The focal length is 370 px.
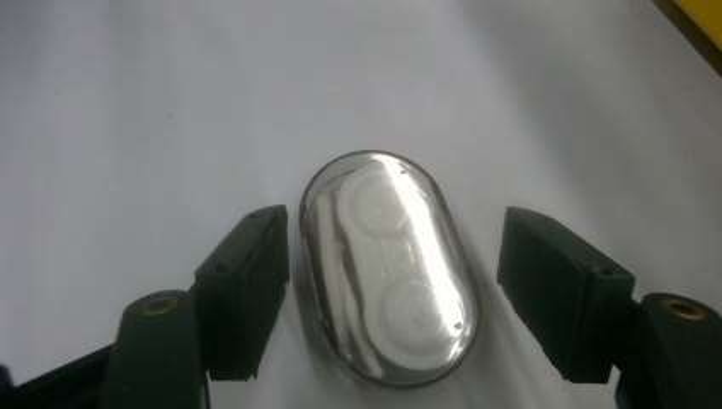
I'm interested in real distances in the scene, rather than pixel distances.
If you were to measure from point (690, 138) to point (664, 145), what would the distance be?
0.012 metres

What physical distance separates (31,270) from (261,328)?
8.4 centimetres

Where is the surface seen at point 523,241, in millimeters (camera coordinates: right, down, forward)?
(36, 8, 83)

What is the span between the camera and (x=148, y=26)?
147 millimetres

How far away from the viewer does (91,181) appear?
0.119m

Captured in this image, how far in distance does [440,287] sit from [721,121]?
0.453 ft

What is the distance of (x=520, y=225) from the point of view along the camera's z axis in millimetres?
84

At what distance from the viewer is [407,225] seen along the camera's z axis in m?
0.099

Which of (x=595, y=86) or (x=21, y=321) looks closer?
(x=21, y=321)

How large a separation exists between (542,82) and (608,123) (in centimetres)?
2.9

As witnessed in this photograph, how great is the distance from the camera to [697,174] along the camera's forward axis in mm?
131

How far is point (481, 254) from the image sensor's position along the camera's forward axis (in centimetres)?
11.6

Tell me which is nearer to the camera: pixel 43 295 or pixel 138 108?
pixel 43 295

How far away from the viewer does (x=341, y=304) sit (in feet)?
0.298

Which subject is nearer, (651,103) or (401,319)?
(401,319)

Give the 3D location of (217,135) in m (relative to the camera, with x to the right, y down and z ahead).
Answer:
(-0.050, -0.024, 0.129)

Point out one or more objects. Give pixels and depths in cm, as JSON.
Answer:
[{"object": "glossy case", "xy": [387, 270], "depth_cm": 9.4}]

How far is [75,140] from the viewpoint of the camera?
12.5 centimetres
